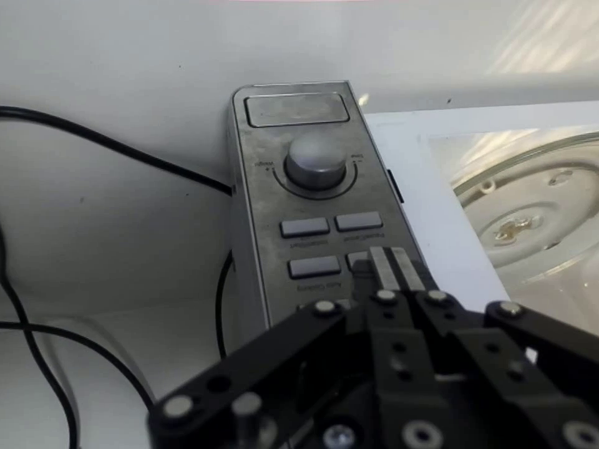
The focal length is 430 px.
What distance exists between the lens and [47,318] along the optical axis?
0.461 meters

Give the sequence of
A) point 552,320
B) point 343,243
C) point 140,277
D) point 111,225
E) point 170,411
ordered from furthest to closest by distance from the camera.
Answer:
point 140,277 → point 111,225 → point 343,243 → point 552,320 → point 170,411

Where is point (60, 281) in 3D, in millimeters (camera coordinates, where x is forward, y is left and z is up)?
(418, 233, -56)

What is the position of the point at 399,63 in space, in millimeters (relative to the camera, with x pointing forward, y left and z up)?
(291, -68, 110)

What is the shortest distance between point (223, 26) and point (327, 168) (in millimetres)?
109

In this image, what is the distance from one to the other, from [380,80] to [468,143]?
3.13 inches

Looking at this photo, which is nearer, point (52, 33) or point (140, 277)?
point (52, 33)

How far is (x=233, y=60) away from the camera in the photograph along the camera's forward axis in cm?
26.4

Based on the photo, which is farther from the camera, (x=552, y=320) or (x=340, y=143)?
(x=340, y=143)

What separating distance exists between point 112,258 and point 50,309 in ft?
0.381

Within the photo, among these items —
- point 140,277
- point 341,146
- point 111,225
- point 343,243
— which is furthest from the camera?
point 140,277

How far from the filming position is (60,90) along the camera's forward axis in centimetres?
25.7

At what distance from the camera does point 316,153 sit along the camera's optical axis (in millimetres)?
219

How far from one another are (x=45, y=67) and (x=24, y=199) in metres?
0.124

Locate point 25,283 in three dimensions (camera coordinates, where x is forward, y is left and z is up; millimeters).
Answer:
(410, 261, -56)

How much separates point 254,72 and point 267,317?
169 mm

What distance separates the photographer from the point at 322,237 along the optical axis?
20.1 cm

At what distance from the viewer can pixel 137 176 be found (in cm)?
32.6

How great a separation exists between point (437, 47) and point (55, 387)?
45.9cm

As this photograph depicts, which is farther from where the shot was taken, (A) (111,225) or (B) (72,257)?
(B) (72,257)

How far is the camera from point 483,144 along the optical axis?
0.314 m

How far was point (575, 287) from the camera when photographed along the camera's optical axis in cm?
52.5

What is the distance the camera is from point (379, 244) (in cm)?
20.2
